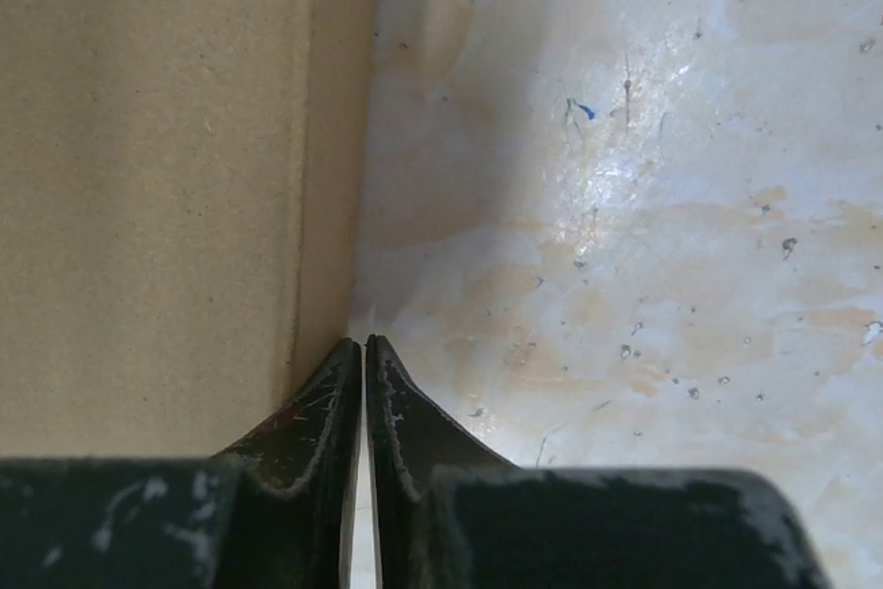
What is the projected distance from the fingertips to the box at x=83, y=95 along the approach direction?
=> 11 mm
left or right of the gripper, the box?
=> left
